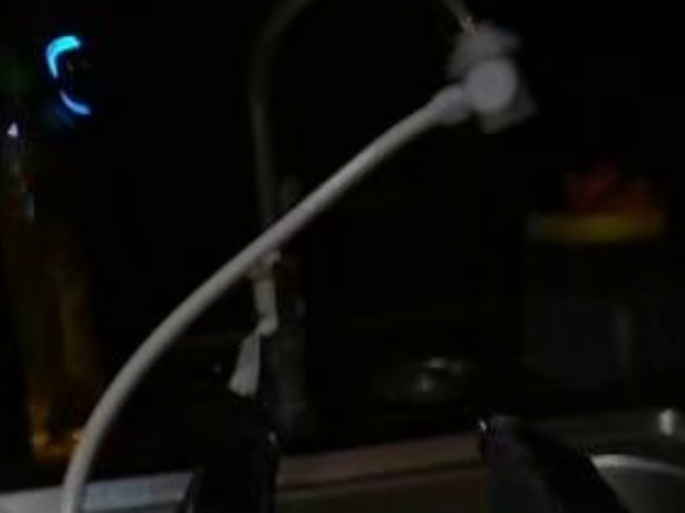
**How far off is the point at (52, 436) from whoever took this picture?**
67.0 cm.

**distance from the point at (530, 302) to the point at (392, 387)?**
12.0 cm.

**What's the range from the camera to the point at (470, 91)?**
57.5 cm.

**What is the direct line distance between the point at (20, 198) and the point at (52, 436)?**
16.6 cm.

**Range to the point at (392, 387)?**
71.6 cm.

